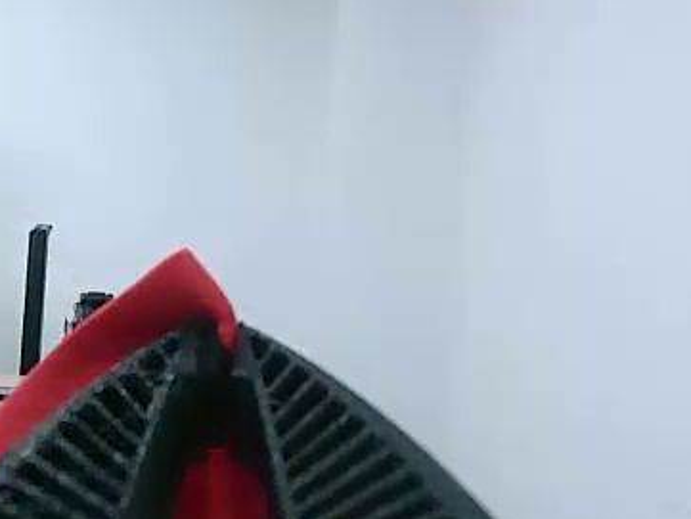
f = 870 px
nearer the camera, the spot at pixel <303, 477> or the spot at pixel <617, 58> = spot at pixel <303, 477>
nearer of the spot at pixel <393, 270> and the spot at pixel <20, 12> = spot at pixel <393, 270>
viewer distance to the spot at pixel <399, 383> (metres) = 1.25
depth of the spot at pixel <414, 16> (metres) = 1.28
Euclidean the spot at pixel <20, 12>–the spot at pixel <510, 311> (metres) = 1.41
the spot at pixel <510, 311> range from camera (metres) = 1.04
